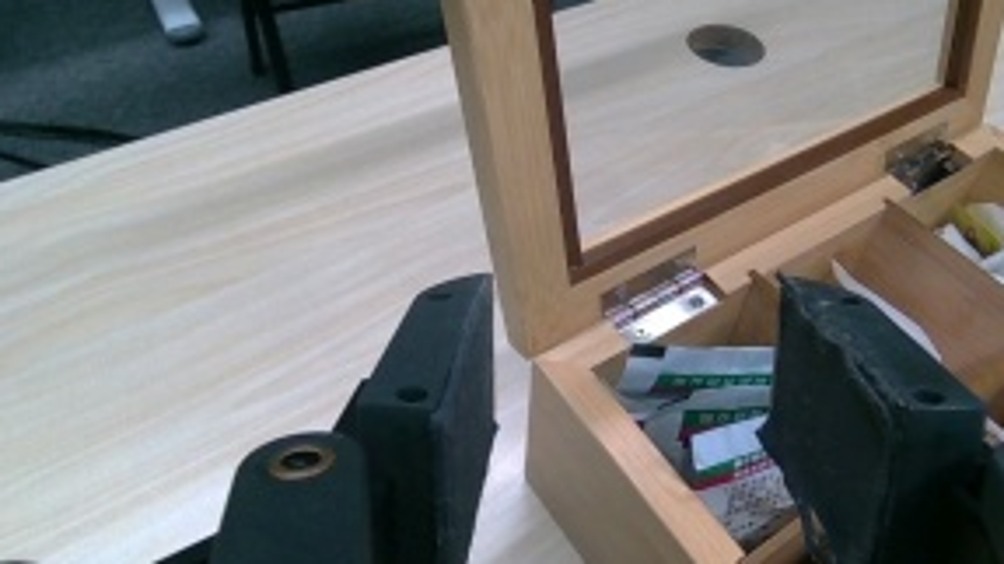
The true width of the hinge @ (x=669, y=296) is 0.019 metres.
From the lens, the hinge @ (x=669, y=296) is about 0.240 metres away.
